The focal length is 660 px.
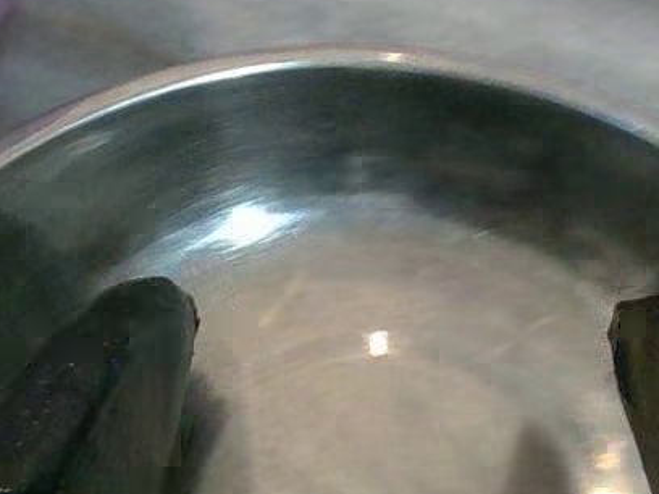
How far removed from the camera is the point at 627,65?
16.6cm

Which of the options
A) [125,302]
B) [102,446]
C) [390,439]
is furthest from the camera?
[390,439]

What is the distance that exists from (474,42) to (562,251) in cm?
6.5

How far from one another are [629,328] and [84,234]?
3.44 inches

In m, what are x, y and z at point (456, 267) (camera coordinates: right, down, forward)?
(0.025, 0.004, 0.130)

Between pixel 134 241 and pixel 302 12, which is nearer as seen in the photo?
pixel 134 241

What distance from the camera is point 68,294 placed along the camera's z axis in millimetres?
111

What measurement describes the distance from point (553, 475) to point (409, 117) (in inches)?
2.66

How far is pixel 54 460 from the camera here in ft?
0.192

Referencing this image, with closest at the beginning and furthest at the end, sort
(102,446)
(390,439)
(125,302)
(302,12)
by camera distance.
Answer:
(102,446), (125,302), (390,439), (302,12)

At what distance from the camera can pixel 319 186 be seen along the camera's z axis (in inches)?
5.13

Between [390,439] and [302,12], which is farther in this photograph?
[302,12]

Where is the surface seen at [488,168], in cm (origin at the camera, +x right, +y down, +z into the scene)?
(3.0, -1.5, 12.6)

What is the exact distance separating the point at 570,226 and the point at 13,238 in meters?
0.099

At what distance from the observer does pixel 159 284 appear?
0.328ft

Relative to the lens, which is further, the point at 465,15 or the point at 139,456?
the point at 465,15

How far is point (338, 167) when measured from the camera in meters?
0.128

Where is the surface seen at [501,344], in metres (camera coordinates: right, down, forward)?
(0.032, 0.018, 0.123)

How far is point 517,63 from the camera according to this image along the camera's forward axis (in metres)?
0.163

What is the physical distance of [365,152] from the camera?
0.126m

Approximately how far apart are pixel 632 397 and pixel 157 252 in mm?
85

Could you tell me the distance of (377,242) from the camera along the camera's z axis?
0.132 m

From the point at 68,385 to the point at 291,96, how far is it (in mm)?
66
